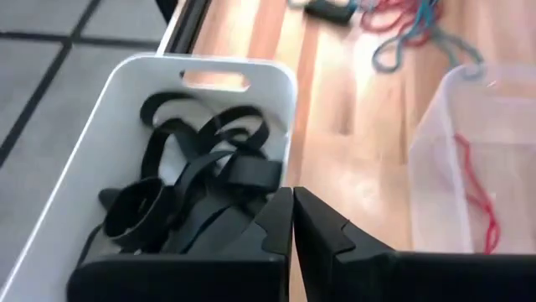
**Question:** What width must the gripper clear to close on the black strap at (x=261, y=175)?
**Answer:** ~0.023 m

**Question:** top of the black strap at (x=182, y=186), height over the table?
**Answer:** ~0.053 m

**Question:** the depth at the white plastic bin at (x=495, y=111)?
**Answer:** ~0.245 m

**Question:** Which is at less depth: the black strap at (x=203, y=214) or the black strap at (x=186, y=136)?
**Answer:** the black strap at (x=203, y=214)

